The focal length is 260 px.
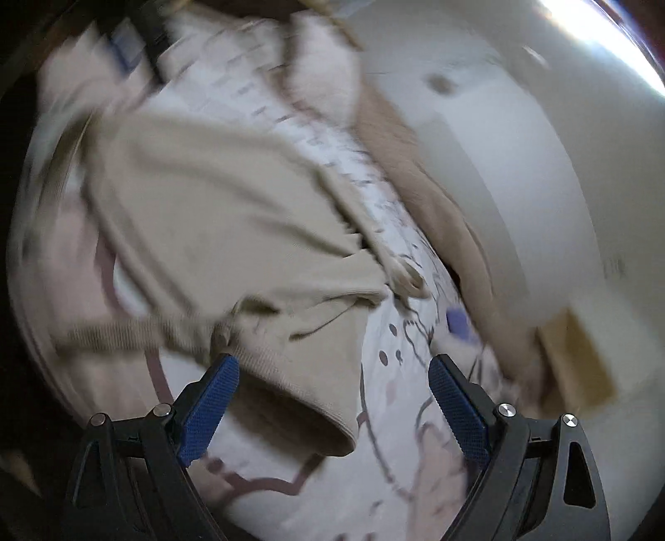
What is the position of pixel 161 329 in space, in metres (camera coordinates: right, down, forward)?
(-0.132, 0.034, 0.161)

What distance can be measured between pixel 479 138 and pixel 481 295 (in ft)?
2.55

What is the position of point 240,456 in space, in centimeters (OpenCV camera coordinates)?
(-7.6, 13.7, 16.1)

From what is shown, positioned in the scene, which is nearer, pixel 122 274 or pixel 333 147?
pixel 122 274

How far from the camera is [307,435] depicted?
0.684ft

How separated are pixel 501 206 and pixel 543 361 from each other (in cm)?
97.3

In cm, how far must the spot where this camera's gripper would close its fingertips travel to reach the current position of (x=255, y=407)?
11.7

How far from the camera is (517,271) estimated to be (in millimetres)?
1179

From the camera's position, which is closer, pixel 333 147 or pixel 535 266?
pixel 333 147

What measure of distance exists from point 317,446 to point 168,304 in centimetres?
18.2

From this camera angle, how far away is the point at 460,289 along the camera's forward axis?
3.506 feet

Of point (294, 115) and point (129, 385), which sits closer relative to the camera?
point (129, 385)

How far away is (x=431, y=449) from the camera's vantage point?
0.38m

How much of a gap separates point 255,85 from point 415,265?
0.71m

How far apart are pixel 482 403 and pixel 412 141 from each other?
122.1 cm

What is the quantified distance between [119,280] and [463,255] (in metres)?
1.10

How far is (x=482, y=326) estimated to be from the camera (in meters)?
1.05

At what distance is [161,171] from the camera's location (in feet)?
0.68

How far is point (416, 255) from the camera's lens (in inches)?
33.24

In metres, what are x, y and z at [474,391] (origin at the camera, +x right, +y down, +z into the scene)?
(0.049, 0.038, 0.075)

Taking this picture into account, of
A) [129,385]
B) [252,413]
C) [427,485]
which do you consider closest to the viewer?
[129,385]

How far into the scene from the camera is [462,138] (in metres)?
1.01

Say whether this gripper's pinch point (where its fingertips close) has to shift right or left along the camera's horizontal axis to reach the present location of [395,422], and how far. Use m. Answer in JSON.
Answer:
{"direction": "right", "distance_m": 0.092}

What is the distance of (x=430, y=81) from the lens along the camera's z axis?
0.92 m

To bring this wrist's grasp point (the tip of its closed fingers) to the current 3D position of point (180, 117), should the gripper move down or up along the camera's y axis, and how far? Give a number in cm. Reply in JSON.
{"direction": "up", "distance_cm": 27.6}

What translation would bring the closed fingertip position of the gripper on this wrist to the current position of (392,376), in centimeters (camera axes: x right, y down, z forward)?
(9.4, 11.4, 26.9)

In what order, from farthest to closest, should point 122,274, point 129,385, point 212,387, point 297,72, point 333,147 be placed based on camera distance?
point 333,147 → point 297,72 → point 122,274 → point 129,385 → point 212,387
